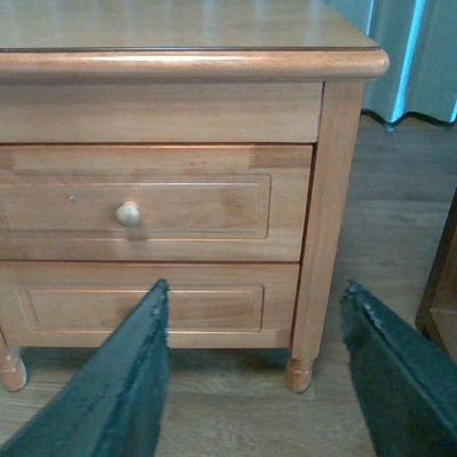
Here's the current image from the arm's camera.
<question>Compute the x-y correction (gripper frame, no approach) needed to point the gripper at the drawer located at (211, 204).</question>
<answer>0.8 cm left / 18.9 cm down</answer>
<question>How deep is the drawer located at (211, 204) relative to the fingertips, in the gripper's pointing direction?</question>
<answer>Approximately 33.6 cm</answer>
